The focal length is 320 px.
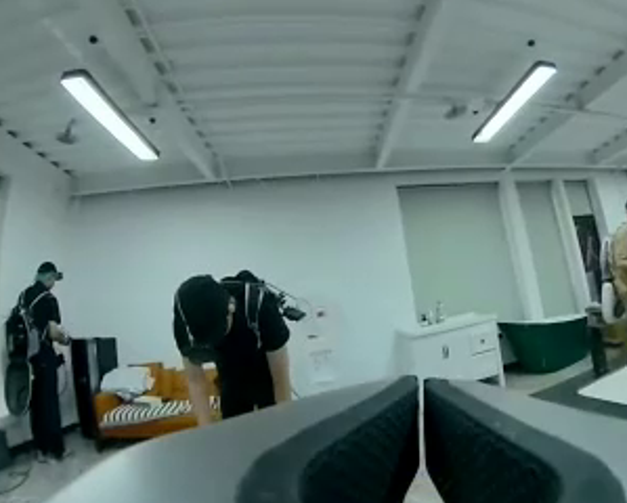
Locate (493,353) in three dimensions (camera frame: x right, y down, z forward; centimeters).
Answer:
(180.1, 110.9, 285.9)

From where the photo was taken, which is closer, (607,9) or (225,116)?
(607,9)

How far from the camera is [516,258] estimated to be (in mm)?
3494

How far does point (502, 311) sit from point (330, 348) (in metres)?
2.19

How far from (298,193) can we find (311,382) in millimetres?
2010

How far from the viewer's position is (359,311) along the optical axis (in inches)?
133.84

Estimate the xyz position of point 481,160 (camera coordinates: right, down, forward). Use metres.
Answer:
(2.059, -1.162, 3.486)

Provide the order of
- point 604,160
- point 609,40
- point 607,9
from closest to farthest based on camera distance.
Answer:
point 607,9
point 609,40
point 604,160

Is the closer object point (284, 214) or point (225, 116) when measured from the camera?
point (225, 116)

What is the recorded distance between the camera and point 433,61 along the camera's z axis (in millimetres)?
2017

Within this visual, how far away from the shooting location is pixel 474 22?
158.5cm

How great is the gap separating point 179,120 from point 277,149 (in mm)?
1139

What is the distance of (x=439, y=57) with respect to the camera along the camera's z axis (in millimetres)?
1963

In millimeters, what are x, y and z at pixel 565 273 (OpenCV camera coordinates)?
(3457, 377, 3512)

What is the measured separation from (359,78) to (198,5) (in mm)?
1253

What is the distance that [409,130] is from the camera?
3.04m

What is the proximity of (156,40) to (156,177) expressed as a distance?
1.95m

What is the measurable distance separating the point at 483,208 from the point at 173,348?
4038 mm

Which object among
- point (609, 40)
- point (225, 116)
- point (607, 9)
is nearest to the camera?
point (607, 9)

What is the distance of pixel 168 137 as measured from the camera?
3031 millimetres

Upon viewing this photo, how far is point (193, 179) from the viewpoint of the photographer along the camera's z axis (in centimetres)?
357.6

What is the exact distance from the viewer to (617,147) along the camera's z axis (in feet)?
9.64
